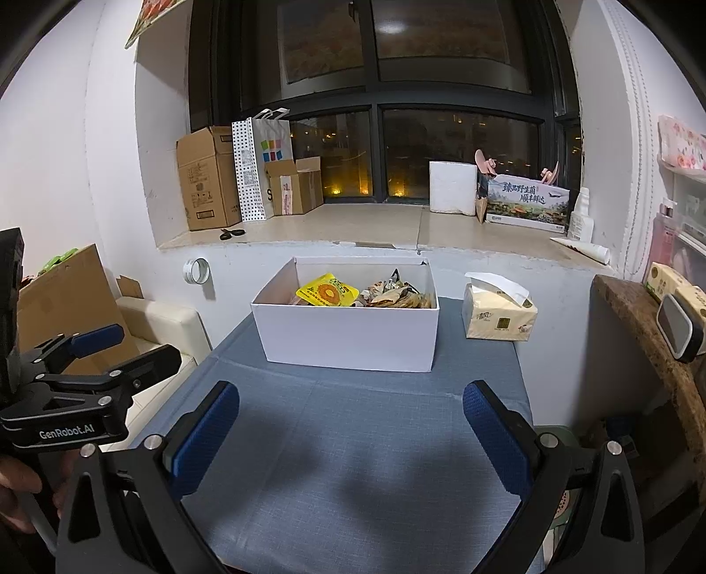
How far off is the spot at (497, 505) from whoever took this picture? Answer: ~211 mm.
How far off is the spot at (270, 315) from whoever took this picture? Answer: ~409 mm.
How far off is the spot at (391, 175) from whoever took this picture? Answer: ~1022 mm.
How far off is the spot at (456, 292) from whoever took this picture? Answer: ~601 mm.
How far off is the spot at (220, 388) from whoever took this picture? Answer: ~99 mm.
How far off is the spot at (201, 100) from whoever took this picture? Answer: ~853 mm.
